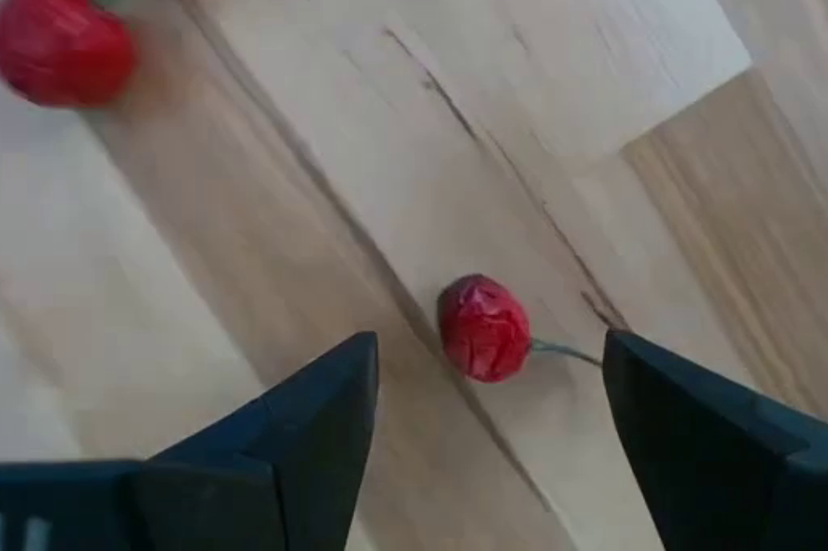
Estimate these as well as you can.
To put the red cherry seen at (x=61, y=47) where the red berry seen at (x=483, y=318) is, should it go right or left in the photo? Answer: right
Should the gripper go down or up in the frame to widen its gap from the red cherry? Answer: down
